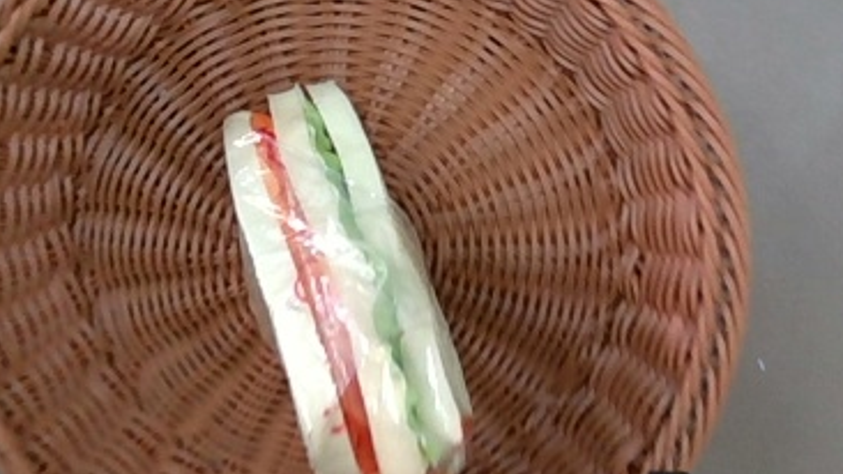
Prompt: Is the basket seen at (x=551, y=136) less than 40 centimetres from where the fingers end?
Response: Yes

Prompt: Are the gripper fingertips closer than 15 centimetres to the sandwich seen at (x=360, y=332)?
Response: Yes

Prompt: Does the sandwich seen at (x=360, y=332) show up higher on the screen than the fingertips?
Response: Yes

